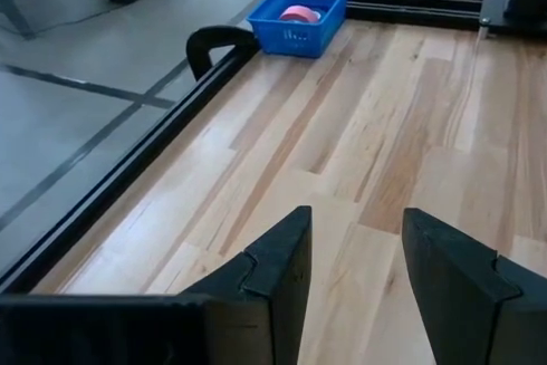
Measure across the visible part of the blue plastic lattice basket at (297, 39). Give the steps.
Actual size ≈ 13.6 cm
Edges: (253, 11), (343, 20)
Apparent size = sqrt((343 - 253)^2 + (20 - 11)^2) = 90 px
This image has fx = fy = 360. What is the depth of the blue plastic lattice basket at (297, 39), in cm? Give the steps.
Depth = focal length * actual size / apparent size = 360 * 13.6 / 90 = 54.4 cm
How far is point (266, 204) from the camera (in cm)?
34.3
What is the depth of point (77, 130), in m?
1.907
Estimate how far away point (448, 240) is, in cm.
8.2
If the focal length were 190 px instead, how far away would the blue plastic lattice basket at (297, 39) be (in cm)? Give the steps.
Depth = focal length * actual size / apparent size = 190 * 13.6 / 90 = 28.7 cm
